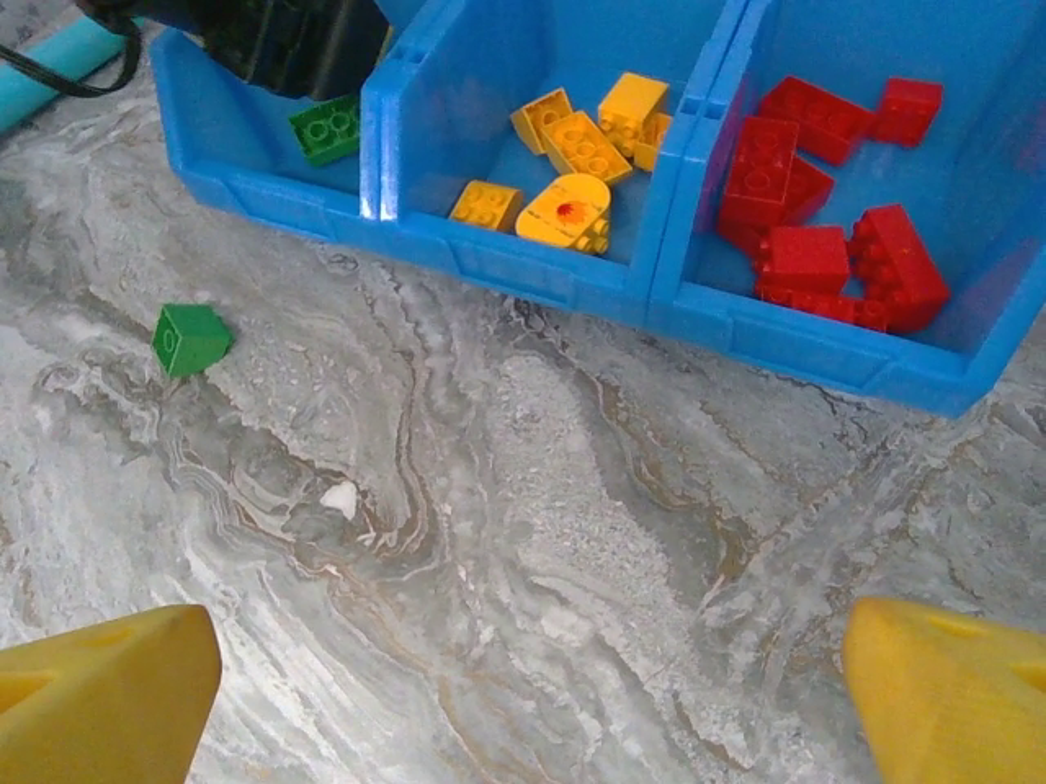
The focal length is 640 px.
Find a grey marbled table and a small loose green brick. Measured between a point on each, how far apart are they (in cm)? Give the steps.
Grey marbled table: at (538, 490), depth ~ 32.8 cm
Small loose green brick: at (193, 338), depth ~ 36.3 cm
Gap across the image ~ 21.3 cm
Depth gap = 36.3 - 32.8 = 3.5 cm
Straight-line distance = sqrt(gap across the image**2 + depth gap**2) = sqrt(21.3**2 + 3.5**2) = 21.6 cm
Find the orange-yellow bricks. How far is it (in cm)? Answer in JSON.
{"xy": [571, 147], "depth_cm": 41.0}
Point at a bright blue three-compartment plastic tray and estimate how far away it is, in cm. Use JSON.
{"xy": [523, 268], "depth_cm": 33.5}
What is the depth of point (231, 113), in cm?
40.7
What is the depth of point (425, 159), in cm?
35.2
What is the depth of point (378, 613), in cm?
30.7
